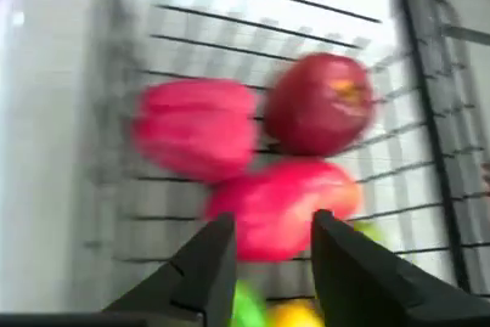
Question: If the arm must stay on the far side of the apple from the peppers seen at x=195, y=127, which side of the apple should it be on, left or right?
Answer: right

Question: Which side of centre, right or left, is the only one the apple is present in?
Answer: right

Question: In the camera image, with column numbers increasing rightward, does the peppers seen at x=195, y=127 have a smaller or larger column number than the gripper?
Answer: smaller

